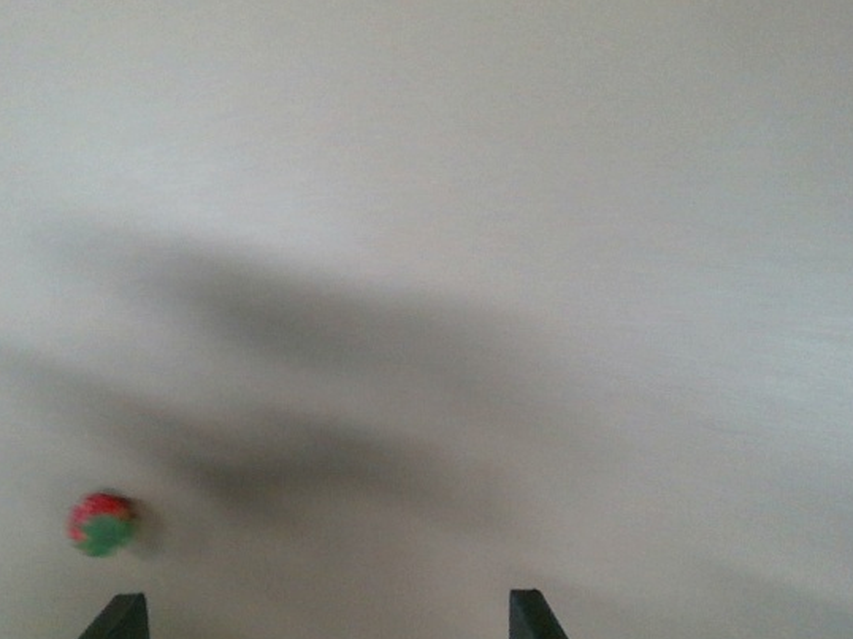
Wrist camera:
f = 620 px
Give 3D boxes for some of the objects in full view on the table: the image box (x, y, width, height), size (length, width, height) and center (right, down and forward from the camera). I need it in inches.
red and green strawberry: [68, 493, 68, 64], [1.2, 1.1, 0.8], [-6.8, 4.3, 12.0] in

